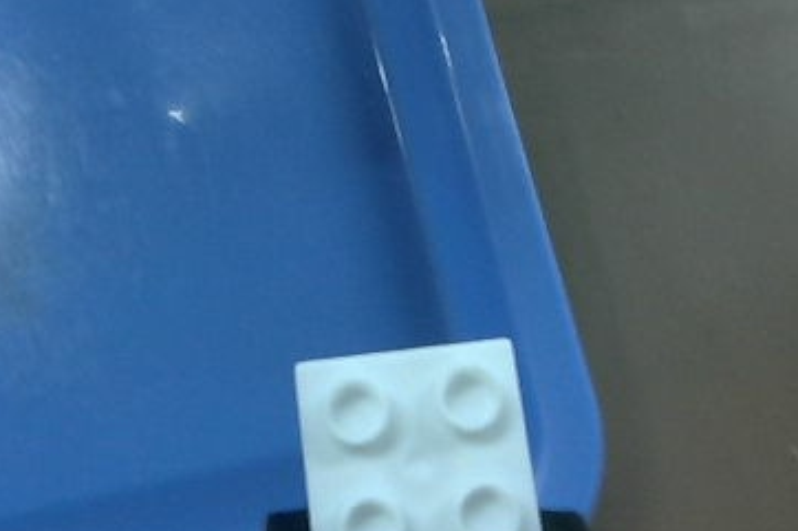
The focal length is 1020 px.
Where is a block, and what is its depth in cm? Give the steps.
Location: (419, 481)
Endpoints: (307, 479), (528, 451)
Apparent size = √((528 - 307)² + (479 - 451)²) = 223 px
True size ≈ 3.1 cm
Distance from the camera = focal length × true size / apparent size = 1020 × 3.1 / 223 = 14.2 cm
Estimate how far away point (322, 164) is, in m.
0.28
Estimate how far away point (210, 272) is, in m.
0.27
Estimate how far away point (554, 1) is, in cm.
29.2
